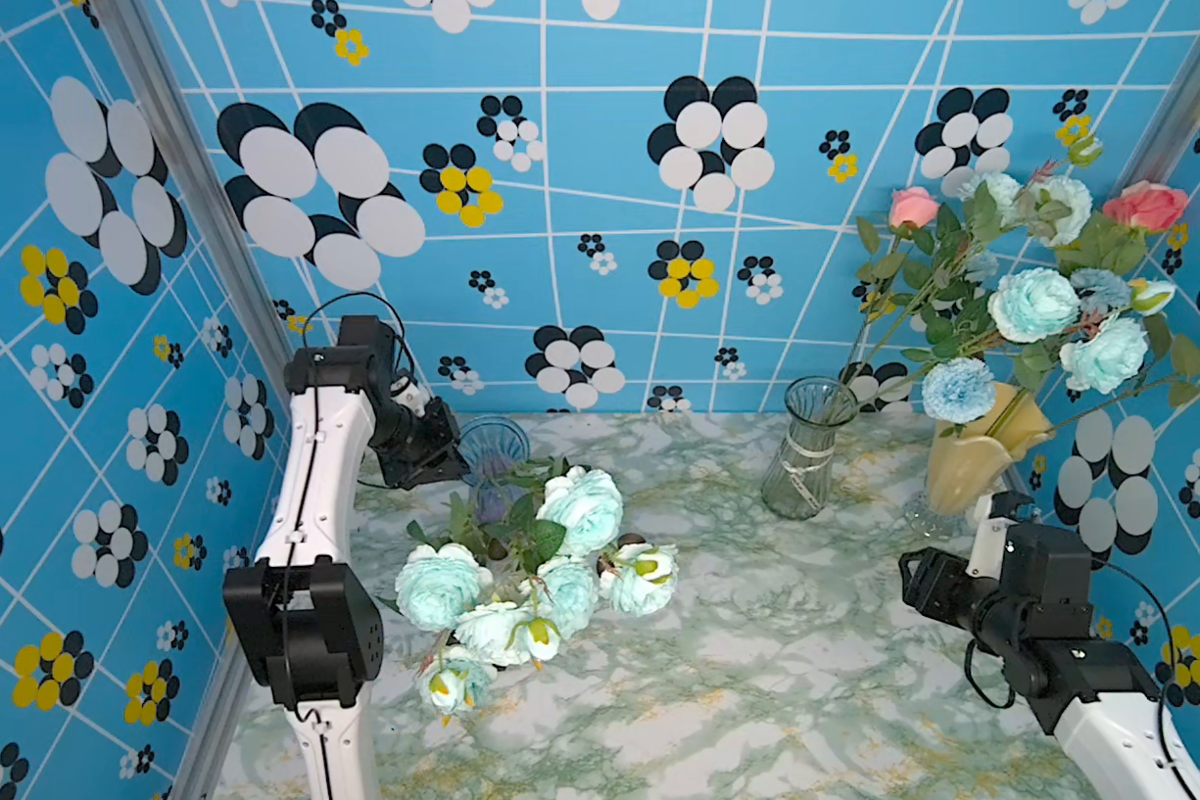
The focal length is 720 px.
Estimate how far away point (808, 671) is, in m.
0.947
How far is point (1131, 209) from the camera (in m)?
0.877
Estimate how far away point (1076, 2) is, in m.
0.782
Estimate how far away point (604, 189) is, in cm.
95.9
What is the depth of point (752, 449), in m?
1.213
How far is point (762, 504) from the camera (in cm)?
112.0
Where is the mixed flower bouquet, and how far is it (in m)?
(999, 296), 0.703 m
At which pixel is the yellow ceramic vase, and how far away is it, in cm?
(966, 459), 94.1 cm
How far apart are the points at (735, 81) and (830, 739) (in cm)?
80.4
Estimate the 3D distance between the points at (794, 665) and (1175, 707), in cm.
45.5
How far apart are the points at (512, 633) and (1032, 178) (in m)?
0.759
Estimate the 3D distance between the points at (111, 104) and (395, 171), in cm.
30.5
